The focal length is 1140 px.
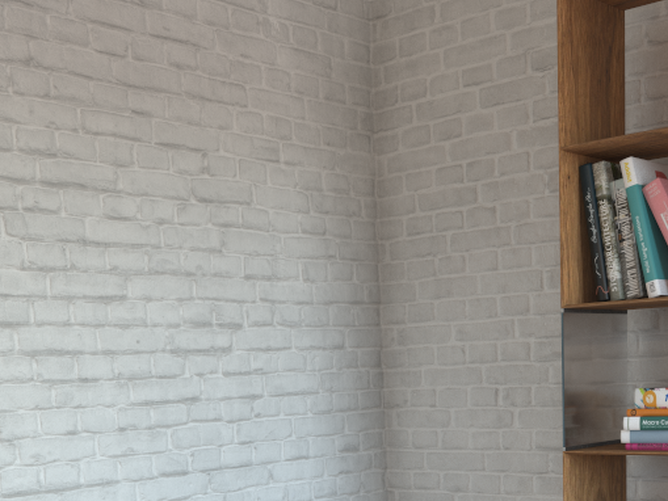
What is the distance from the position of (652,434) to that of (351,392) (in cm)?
127

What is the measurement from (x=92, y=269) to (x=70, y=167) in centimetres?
27

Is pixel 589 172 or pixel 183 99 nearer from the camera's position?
pixel 589 172

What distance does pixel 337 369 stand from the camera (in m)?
4.03

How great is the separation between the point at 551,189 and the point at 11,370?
1766 mm

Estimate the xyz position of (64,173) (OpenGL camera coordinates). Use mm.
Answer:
(-730, 195, -3304)

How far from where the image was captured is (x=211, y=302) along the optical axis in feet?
11.9

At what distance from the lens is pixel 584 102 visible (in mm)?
3386

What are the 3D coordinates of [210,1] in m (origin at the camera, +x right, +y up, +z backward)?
(-0.37, 0.72, -3.78)

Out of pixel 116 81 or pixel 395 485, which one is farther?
pixel 395 485

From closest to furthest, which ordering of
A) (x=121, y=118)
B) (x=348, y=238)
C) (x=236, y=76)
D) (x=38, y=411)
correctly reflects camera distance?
(x=38, y=411) < (x=121, y=118) < (x=236, y=76) < (x=348, y=238)

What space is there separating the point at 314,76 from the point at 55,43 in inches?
39.7

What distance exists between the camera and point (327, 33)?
13.6 ft

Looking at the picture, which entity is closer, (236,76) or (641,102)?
(641,102)

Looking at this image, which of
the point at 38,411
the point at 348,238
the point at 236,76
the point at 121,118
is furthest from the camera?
the point at 348,238

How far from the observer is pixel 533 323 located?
3790 millimetres

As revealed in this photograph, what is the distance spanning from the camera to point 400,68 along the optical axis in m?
4.23

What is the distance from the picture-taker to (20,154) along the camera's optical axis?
3210 millimetres

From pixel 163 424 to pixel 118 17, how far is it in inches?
44.7

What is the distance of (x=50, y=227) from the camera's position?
3.24 metres

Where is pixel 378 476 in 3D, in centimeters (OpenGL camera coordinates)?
(16, -80, -413)

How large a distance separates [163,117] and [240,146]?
0.31 metres

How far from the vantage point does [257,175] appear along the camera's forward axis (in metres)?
3.84
